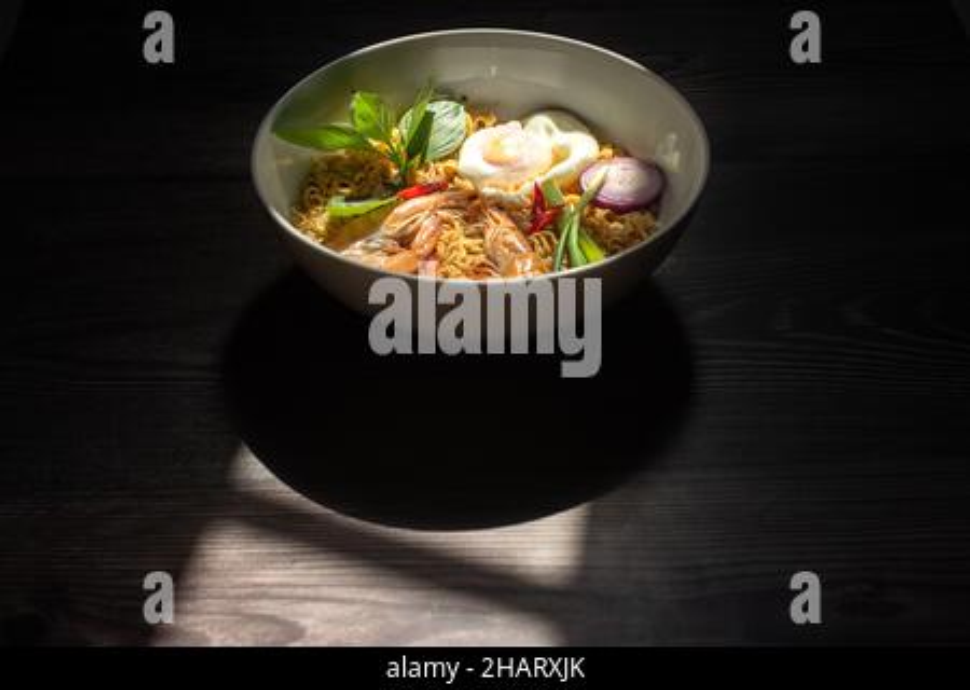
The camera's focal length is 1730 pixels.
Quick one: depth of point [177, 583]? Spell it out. sixty-two centimetres
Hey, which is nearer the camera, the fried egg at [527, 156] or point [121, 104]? the fried egg at [527, 156]
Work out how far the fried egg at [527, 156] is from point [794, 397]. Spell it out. fifteen centimetres
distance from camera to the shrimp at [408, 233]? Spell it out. seventy centimetres
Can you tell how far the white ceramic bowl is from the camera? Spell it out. seventy-seven centimetres
